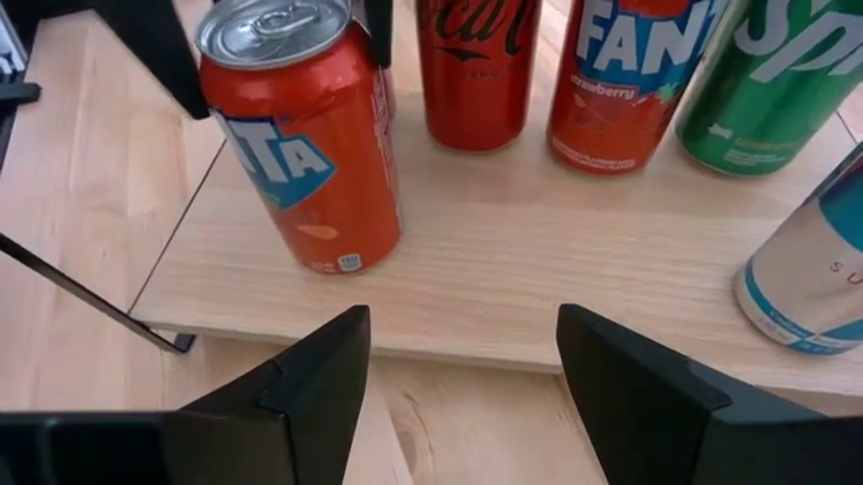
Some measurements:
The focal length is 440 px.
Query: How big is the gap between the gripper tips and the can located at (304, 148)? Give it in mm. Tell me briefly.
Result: I'd put it at 91 mm.
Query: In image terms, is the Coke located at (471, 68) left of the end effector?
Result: Nope.
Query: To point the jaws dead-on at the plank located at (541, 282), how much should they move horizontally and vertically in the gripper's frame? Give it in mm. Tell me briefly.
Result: Shift 46 mm to the right and 39 mm down.
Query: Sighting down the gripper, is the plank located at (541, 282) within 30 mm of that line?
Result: Nope.
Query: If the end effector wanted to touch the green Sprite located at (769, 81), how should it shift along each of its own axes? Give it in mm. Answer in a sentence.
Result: It's 148 mm to the right, 57 mm up and 122 mm forward in the gripper's frame.
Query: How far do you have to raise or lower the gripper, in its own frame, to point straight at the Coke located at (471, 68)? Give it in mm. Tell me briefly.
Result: The gripper should go 63 mm up.
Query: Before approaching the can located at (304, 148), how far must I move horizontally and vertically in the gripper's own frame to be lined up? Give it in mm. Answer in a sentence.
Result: The gripper should go 55 mm to the left and 33 mm up.
